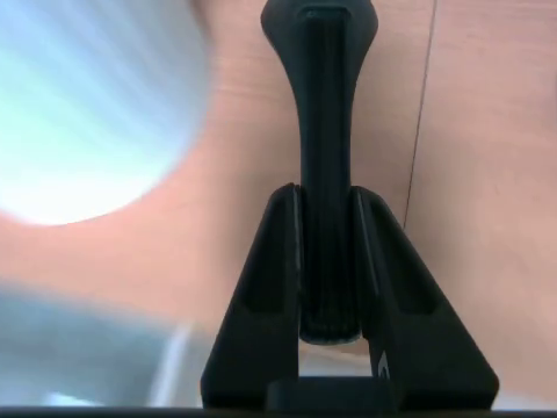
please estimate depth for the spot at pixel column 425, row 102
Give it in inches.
About 9 in from the camera.

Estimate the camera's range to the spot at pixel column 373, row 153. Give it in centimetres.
Around 22 cm.

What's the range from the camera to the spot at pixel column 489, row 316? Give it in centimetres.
Roughly 18 cm from the viewpoint.

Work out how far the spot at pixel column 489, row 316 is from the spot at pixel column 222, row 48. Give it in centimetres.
Close to 22 cm.

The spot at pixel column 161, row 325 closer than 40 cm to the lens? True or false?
True

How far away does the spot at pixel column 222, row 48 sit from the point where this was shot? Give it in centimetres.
The camera is 25 cm from the spot at pixel column 222, row 48.

